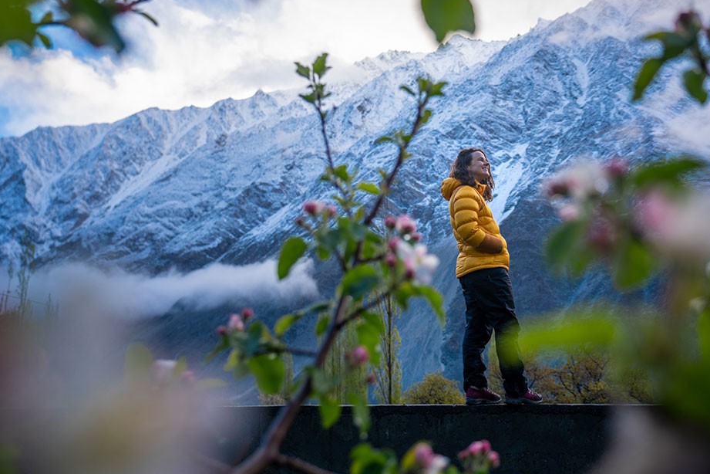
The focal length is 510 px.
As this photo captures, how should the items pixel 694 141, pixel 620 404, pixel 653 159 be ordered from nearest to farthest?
pixel 653 159, pixel 620 404, pixel 694 141

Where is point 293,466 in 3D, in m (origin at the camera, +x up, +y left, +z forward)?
(-0.25, 0.07, 0.56)

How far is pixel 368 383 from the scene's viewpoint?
80 cm

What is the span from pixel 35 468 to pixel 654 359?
1.52ft

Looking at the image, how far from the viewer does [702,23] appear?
0.58 meters

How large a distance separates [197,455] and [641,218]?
1.47ft

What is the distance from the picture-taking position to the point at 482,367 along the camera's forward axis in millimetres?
2928

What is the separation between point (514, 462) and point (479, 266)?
1.05 metres

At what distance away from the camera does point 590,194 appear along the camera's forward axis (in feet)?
1.26

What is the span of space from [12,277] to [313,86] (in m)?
4.85

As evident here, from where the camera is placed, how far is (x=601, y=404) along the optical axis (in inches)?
93.4

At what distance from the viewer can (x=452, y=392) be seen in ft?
53.1

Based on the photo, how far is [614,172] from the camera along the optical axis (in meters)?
0.38

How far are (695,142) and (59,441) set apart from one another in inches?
3152

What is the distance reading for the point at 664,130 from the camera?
7240 cm

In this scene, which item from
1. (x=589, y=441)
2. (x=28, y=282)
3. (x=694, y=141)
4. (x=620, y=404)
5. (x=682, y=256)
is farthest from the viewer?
(x=694, y=141)

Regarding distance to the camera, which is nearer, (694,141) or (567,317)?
(567,317)

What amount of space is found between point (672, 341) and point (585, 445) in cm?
241

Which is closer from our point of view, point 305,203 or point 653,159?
point 653,159

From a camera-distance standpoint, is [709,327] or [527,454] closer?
[709,327]

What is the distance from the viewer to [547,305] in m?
75.9

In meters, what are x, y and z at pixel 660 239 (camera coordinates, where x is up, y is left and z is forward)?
(0.00, -0.19, 0.31)

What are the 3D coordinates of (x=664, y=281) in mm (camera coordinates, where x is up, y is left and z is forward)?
(-31, -214, 343)
